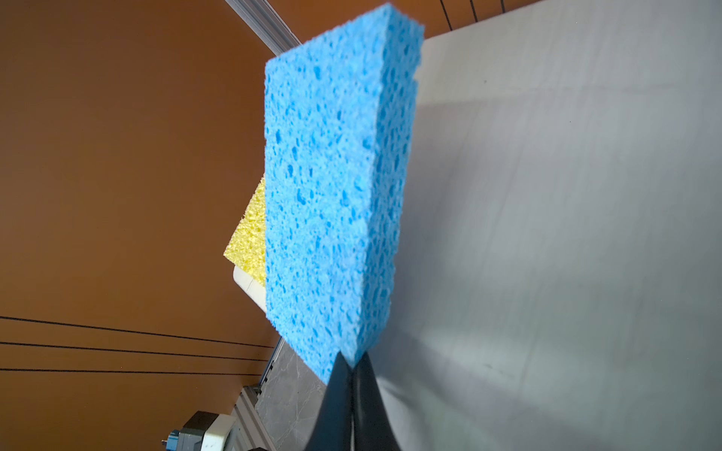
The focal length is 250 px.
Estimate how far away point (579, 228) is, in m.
0.082
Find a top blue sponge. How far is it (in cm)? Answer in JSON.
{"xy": [332, 186], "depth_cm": 8.1}
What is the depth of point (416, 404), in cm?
9.1
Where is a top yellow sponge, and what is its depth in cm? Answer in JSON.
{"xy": [250, 241], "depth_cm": 17.8}
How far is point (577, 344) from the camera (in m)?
0.072
